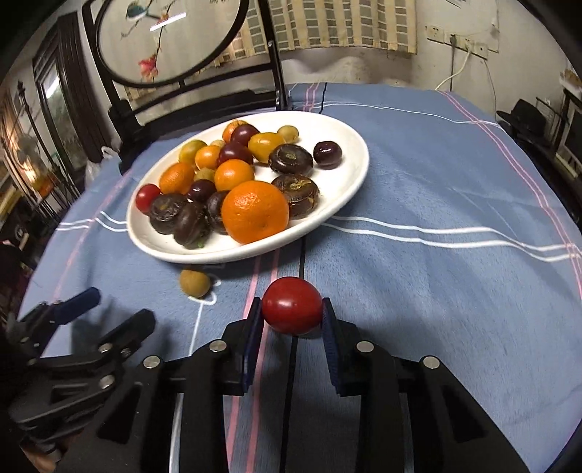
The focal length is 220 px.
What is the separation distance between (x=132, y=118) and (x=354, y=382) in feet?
1.83

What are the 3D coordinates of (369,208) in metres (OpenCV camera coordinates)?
(0.066, -0.034, 0.184)

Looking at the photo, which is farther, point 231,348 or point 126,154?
point 126,154

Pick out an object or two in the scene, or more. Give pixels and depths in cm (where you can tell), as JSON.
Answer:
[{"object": "round painted screen", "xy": [164, 40]}, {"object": "tan longan", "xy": [195, 283], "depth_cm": 14.3}, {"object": "red cherry tomato", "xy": [292, 305], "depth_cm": 10.5}, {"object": "white oval plate", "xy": [349, 146], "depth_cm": 20.5}]

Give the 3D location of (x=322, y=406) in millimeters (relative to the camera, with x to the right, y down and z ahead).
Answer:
(17, 88, 101)

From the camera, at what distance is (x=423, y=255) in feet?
0.49

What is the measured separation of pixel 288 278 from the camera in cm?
11.6

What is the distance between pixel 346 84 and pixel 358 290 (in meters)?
0.52

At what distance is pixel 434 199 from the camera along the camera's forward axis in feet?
0.58

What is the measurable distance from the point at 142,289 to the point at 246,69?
0.34 meters

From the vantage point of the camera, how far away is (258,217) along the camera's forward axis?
0.428ft

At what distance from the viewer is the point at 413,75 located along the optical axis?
0.66 m

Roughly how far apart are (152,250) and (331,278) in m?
0.13

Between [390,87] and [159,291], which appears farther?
[390,87]

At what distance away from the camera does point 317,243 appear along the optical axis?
167 mm

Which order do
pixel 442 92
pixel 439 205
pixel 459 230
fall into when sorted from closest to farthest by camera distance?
pixel 459 230
pixel 439 205
pixel 442 92

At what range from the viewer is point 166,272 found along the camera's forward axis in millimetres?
172

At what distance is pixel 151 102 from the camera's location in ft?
0.98
